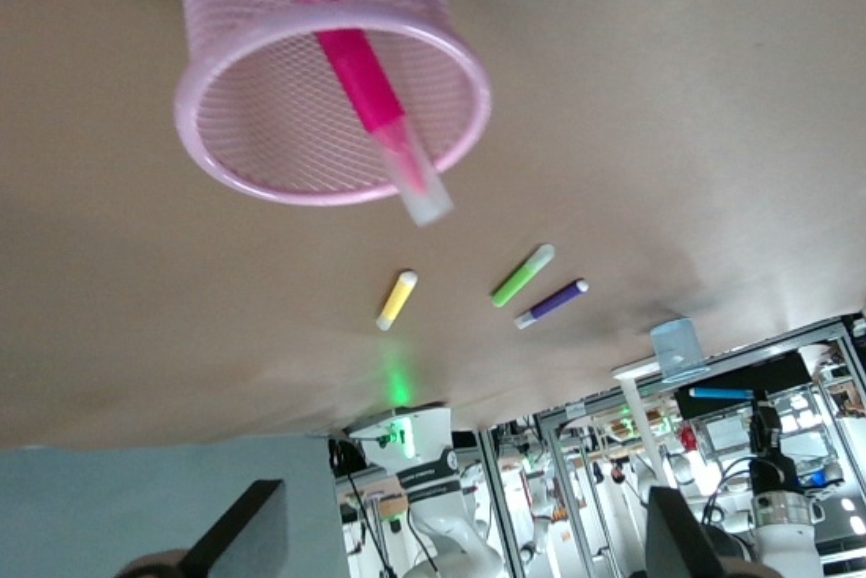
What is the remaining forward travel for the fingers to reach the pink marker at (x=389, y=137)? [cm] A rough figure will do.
4 cm

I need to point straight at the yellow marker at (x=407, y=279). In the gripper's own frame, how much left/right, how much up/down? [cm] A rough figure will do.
left: 8 cm, up: 4 cm

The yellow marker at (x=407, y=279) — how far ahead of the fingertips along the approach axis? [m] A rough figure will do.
0.39 m

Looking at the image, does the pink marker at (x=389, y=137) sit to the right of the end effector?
no

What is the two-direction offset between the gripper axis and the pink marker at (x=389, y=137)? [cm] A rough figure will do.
left: 3 cm, up: 11 cm

